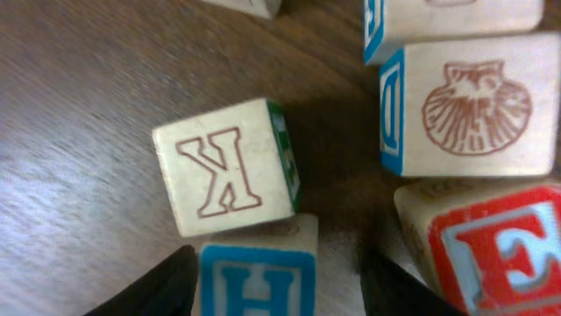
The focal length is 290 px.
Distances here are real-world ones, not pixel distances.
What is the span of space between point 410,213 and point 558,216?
0.097 ft

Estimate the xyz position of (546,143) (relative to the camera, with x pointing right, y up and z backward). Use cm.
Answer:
(5.8, 0.3, -6.1)

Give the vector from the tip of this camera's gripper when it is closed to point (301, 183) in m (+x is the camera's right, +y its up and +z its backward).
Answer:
(0.008, 0.025, -0.006)

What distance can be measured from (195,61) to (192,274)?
7.3 centimetres

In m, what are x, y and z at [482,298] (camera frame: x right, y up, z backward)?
(0.046, -0.032, -0.064)

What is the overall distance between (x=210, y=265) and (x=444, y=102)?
0.068 m

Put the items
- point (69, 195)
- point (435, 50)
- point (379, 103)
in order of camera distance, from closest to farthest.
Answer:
1. point (435, 50)
2. point (379, 103)
3. point (69, 195)

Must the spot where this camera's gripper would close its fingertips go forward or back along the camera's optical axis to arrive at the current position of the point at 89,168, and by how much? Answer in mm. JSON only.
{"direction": "forward", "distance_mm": 18}

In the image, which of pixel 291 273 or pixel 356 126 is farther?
pixel 356 126

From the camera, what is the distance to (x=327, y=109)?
0.097 metres

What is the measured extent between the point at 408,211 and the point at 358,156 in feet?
0.083

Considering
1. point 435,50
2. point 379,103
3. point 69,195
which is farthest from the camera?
point 69,195

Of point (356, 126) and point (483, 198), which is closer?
point (483, 198)

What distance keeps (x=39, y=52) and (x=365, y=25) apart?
123mm

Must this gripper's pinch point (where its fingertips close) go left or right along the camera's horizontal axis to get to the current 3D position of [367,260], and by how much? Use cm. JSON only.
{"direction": "right", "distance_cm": 2.8}

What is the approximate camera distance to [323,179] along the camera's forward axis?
10.0cm

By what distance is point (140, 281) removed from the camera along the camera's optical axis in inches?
2.67

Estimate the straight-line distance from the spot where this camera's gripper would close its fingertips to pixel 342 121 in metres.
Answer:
0.052

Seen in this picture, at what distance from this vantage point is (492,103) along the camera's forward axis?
0.203 feet

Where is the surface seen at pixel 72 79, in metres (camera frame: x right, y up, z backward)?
(-0.080, 0.030, -0.110)

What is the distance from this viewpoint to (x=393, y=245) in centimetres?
9.9

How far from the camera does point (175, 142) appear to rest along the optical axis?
0.239 ft

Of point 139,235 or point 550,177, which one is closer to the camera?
point 550,177

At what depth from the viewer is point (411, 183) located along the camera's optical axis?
95 mm

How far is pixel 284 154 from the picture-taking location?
75 mm

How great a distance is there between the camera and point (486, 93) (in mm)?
62

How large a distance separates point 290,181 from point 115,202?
78mm
